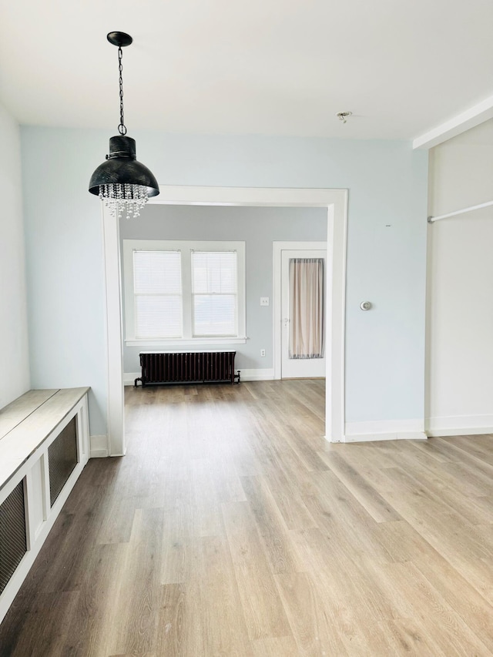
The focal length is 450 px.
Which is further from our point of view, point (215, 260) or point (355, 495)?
point (215, 260)

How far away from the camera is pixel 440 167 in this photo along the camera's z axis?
4.27 m

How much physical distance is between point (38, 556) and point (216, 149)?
3266 mm

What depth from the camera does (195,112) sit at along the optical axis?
11.2 feet

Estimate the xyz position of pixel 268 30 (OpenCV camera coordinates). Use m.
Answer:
(0.11, -1.54, 2.32)

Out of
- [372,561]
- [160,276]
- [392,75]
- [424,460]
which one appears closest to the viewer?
[372,561]

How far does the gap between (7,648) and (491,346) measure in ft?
14.7

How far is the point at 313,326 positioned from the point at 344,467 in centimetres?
385

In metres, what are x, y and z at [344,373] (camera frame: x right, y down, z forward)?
(0.92, 0.42, 4.21)

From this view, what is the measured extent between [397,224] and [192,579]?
3408 mm

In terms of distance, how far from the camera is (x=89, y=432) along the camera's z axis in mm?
3900

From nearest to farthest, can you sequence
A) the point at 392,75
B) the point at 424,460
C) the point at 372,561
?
the point at 372,561
the point at 392,75
the point at 424,460

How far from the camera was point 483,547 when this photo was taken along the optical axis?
2.48 m

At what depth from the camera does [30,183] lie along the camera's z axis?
3670 millimetres

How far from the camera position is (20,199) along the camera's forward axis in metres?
3.61

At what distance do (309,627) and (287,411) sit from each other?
348 centimetres

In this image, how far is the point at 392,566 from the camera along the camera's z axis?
2320 mm

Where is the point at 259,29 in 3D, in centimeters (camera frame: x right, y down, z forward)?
(7, -154, 231)

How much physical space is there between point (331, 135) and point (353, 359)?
2.03 metres

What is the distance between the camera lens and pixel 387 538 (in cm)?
258

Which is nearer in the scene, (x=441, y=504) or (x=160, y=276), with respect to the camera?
(x=441, y=504)

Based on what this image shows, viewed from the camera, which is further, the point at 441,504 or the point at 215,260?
the point at 215,260

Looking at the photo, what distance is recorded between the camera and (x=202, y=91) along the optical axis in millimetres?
3029
